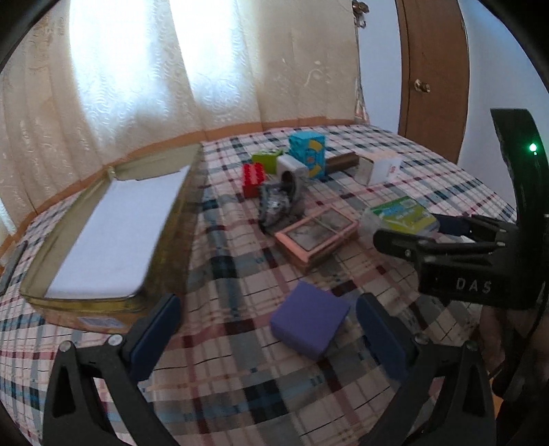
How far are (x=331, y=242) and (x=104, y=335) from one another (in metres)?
0.209

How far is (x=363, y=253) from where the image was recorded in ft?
0.575

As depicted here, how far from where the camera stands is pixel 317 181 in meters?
0.278

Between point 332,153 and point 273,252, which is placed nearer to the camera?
point 273,252

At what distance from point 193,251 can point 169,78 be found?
0.408 meters

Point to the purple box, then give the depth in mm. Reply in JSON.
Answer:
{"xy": [309, 319], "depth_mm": 115}

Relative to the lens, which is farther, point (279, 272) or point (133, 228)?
point (133, 228)

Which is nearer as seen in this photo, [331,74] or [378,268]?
[378,268]

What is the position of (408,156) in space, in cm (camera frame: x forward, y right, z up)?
(36.2, 30.9, 17.2)

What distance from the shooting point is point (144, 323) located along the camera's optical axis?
7.4 centimetres

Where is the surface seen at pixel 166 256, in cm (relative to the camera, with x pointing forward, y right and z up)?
(13.3, -7.1, -1.5)

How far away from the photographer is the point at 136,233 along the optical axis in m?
0.212

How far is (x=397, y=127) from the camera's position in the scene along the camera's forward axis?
2.281 ft

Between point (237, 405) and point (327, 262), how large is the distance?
130 millimetres

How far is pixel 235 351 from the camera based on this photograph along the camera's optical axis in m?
0.118

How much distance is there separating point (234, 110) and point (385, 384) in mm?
551

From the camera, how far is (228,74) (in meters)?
0.370

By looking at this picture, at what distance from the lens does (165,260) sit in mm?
131
